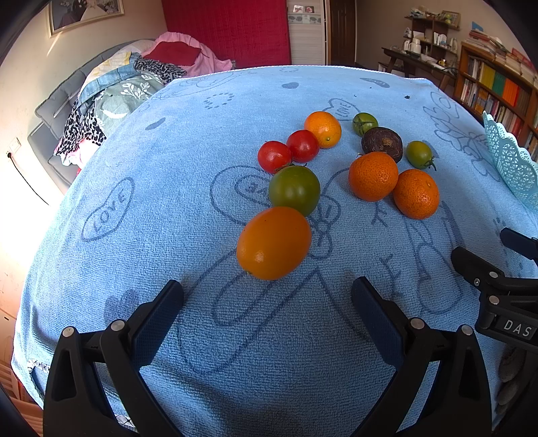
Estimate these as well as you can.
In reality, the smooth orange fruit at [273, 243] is 3.4 cm wide.
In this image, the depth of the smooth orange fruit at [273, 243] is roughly 9.8 cm.
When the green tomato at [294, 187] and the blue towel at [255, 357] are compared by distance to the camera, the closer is the blue towel.
